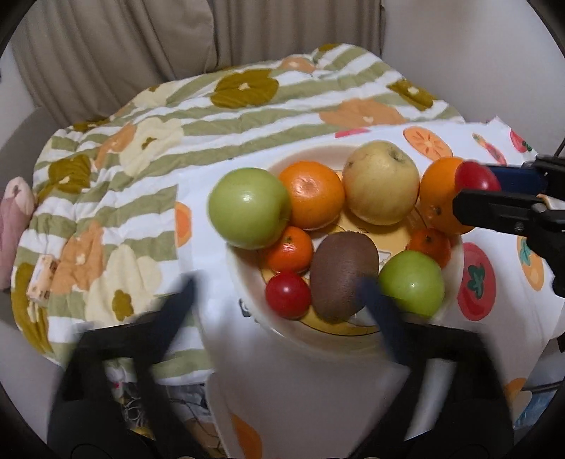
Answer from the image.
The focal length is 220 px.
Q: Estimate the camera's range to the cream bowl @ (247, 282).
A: I'd estimate 14.3 centimeters.
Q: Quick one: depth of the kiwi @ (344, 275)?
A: It's 13.0 centimeters away.
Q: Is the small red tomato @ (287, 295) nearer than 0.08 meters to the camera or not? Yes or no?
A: no
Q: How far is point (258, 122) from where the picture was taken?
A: Roughly 61.5 centimeters.
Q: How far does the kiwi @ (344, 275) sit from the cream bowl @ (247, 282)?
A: Around 6.5 centimeters.
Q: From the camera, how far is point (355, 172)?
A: Somewhere near 16.1 centimeters.
